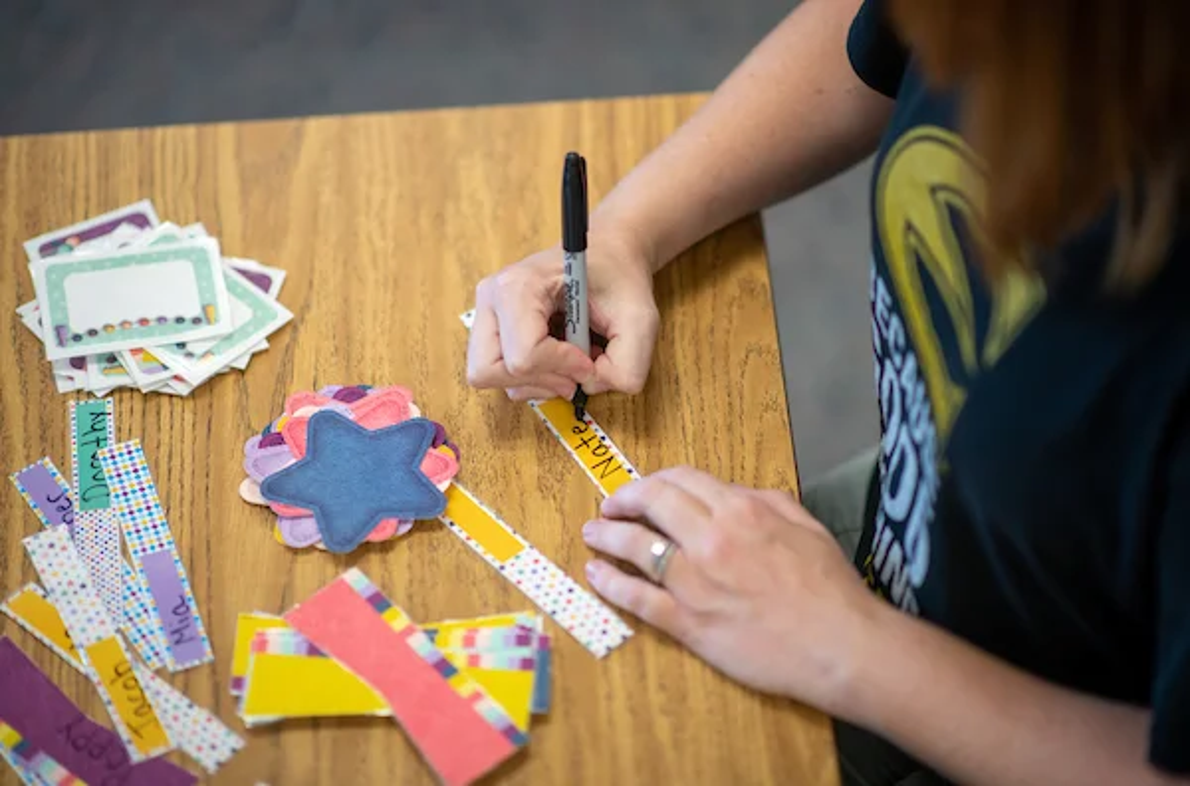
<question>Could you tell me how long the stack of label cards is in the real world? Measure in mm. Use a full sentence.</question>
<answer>Along its longest axis, the stack of label cards measures 144 mm.</answer>
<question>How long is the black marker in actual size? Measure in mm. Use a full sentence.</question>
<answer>Measured end to end, the black marker is approximately 129 mm.</answer>
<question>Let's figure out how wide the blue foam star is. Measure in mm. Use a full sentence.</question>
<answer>Side to side, the width of the blue foam star is about 80 mm.</answer>
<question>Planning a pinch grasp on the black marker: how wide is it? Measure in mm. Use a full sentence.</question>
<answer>A grasp on the black marker requires a jaw opening of about 12 mm.</answer>
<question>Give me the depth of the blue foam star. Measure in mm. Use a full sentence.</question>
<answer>The distance between the lens and the blue foam star is 956 mm.</answer>
